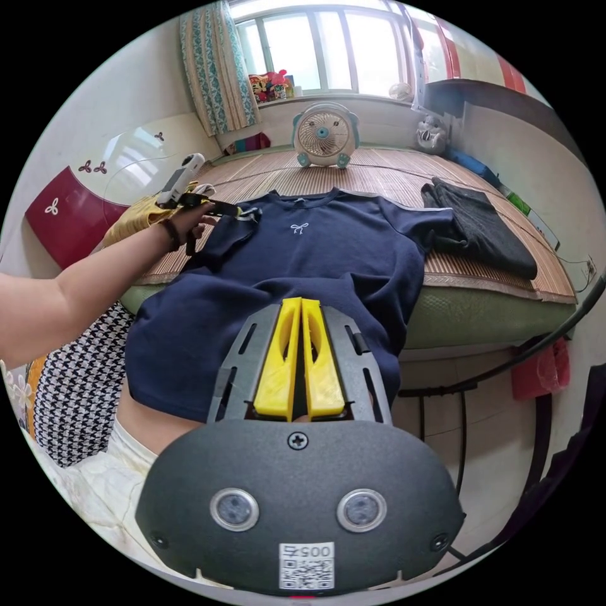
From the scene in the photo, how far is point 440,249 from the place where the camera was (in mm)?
324

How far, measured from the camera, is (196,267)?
377 millimetres

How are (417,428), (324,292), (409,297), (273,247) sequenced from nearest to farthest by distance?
(324,292) < (409,297) < (273,247) < (417,428)

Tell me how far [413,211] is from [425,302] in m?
0.29

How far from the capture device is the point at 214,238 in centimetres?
40.9

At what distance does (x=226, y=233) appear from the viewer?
43.4cm

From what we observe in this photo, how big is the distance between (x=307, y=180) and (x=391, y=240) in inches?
19.61

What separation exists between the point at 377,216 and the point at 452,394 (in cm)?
85.4

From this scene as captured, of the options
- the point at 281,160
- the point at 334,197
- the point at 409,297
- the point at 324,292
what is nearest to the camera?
the point at 324,292

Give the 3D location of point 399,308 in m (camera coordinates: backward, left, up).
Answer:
(-0.272, -0.158, -0.002)

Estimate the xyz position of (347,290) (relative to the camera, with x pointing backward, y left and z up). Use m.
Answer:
(-0.238, -0.058, 0.022)

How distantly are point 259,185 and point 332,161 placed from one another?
0.37 m

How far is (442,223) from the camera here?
0.31m

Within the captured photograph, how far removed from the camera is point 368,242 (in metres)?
0.37

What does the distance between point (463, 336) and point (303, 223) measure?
0.48m

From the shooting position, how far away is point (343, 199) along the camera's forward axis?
18.82 inches

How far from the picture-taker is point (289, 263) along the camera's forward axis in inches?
14.52

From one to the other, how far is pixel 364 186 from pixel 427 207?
25.0 centimetres

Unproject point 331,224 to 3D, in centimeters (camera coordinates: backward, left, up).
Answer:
(-42.4, -6.8, 21.1)

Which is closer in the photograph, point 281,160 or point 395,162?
point 395,162

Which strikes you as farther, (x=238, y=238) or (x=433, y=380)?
(x=433, y=380)

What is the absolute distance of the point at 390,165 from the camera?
71.9cm

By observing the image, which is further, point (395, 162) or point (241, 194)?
point (395, 162)
